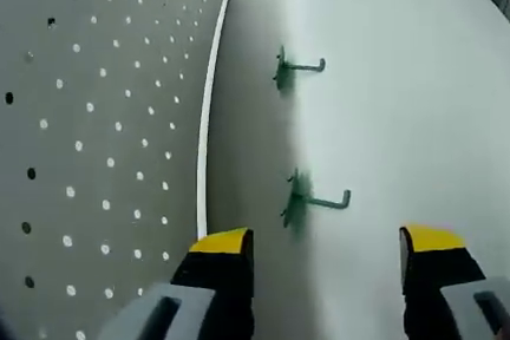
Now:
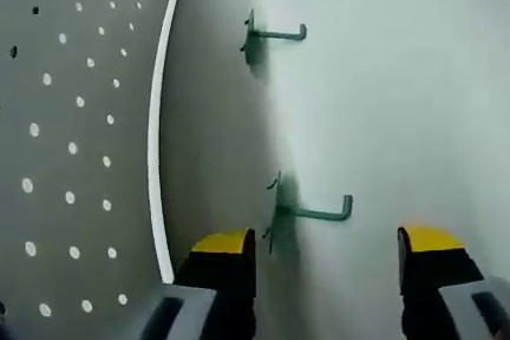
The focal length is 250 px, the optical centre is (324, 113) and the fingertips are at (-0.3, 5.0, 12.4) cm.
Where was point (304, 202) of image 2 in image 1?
[315, 193]
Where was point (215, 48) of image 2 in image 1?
[252, 78]
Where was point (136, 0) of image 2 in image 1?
[170, 34]
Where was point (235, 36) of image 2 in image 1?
[268, 67]
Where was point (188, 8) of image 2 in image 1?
[229, 47]
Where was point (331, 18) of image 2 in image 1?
[351, 48]
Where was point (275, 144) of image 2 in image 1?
[296, 149]
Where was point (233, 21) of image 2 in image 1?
[267, 56]
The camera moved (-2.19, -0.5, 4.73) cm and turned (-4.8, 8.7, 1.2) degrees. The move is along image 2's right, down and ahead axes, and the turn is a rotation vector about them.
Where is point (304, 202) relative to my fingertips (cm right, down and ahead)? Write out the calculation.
In image 1: (315, 193)
Lens distortion: small
With the camera's turn undone = (315, 193) rotated by (4.8, -8.7, -1.2) degrees = (279, 172)
Parallax in y = 172 - 202 = -30 px
Pixels from centre = 172 - 113 = 59 px
Depth = (focal length * move down - pixels from centre * move ahead) / parallax = (250 * (-0.5) - 59 * 4.73) / (-30) = (-125 - 279.07) / (-30) = -404.07 / (-30) = 13.5 cm
Right of the camera: about -1.1 cm
Down from the camera: about 5.1 cm
Offset = (right, down, depth) - fingertips = (-1.1, 5.1, 13.5) - (-0.3, 5.0, 12.4) = (-0.8, 0.1, 1.1) cm
Would the fingertips close on that exact spot? maybe
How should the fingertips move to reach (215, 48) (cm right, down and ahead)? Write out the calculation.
In image 1: (252, 78)
Lens distortion: too large to triangulate
Depth: about 18.1 cm
Right of the camera: about -8.7 cm
Down from the camera: about -5.1 cm
Offset = (right, down, depth) - fingertips = (-8.7, -5.1, 18.1) - (-0.3, 5.0, 12.4) = (-8.4, -10.1, 5.7) cm
Would the fingertips close on that exact spot? no
